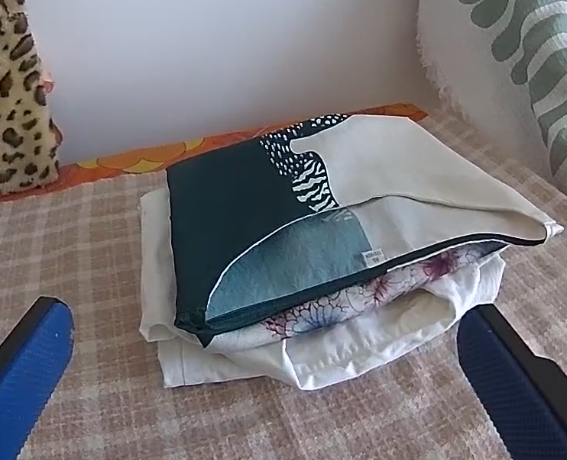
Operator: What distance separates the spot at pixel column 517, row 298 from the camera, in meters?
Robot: 0.356
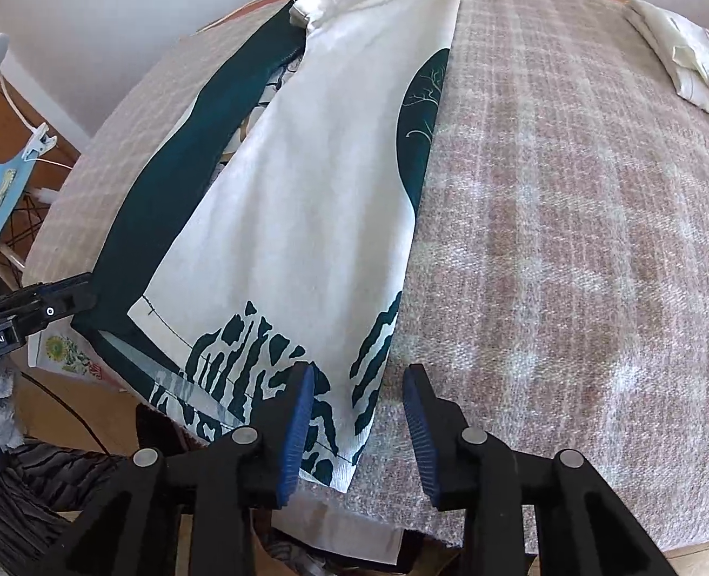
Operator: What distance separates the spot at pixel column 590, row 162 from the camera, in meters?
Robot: 0.134
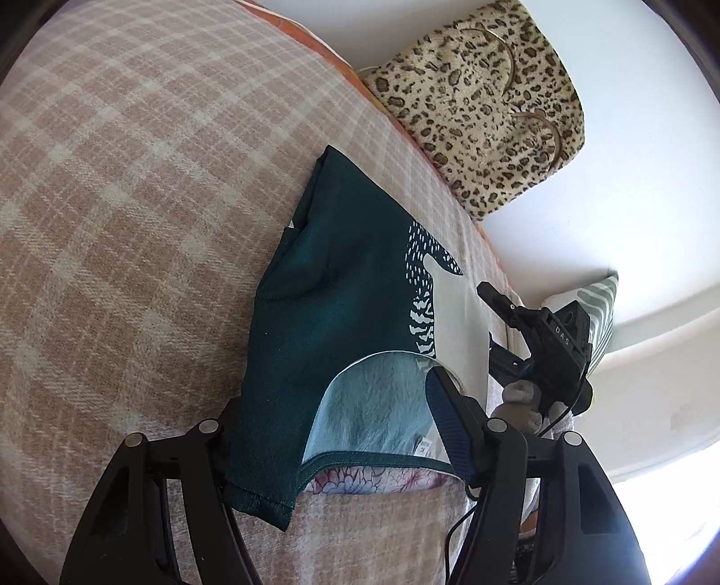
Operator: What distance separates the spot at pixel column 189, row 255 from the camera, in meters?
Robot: 0.104
